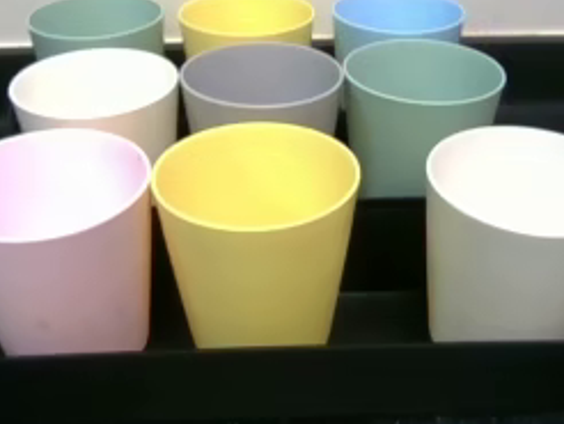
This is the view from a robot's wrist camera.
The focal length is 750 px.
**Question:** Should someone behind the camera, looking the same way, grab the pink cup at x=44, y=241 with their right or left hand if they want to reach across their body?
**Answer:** right

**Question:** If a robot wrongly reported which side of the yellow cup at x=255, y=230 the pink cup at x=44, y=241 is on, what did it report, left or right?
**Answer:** right

